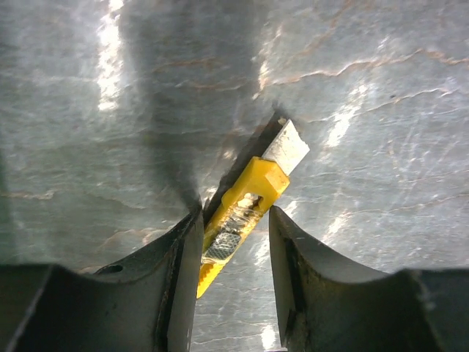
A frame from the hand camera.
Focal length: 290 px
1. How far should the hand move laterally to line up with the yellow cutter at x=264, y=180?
right 1.4 centimeters
